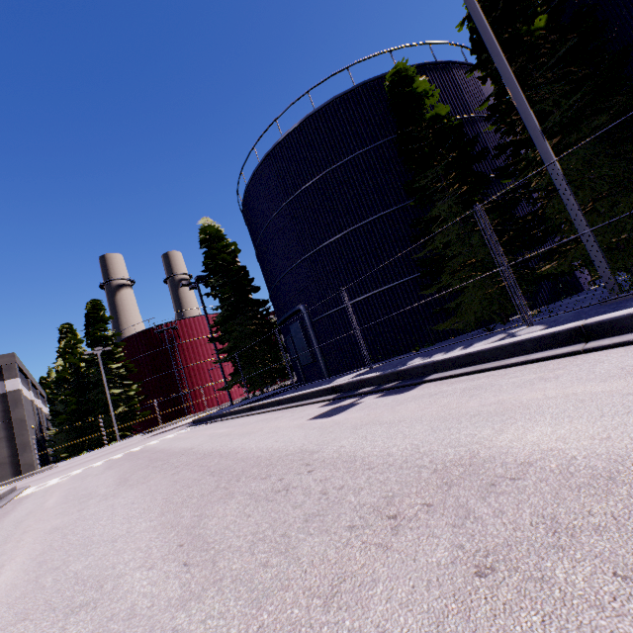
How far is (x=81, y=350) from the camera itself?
42.8 metres

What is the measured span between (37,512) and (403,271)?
511 inches

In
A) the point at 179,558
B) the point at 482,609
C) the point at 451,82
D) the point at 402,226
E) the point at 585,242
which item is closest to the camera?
the point at 482,609

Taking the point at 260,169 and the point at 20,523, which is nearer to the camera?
the point at 20,523

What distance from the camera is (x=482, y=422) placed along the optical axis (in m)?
2.52

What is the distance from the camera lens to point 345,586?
4.09ft

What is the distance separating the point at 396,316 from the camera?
44.7 ft

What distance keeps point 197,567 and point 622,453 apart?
2274 mm

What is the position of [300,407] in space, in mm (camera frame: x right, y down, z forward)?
(-411, 2303, 7969)

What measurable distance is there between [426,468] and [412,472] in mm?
92

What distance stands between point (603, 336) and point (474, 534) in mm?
3711

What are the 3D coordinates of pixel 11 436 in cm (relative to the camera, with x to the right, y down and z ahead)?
(-2693, 1061, 2794)

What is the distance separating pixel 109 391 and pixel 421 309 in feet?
118

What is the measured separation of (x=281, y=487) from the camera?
8.66ft

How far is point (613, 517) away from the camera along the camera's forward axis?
113cm

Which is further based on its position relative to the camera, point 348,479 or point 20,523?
point 20,523

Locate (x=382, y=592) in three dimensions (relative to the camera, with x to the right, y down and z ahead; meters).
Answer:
(0.24, 1.00, 1.15)

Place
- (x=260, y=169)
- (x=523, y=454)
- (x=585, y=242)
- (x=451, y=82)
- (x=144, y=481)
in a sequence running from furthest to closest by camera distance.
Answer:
(x=260, y=169) → (x=451, y=82) → (x=585, y=242) → (x=144, y=481) → (x=523, y=454)

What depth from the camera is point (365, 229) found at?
14188mm

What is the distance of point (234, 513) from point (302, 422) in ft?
10.5

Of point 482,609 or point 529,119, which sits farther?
point 529,119

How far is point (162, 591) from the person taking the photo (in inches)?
65.5

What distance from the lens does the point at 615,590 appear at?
0.87 meters
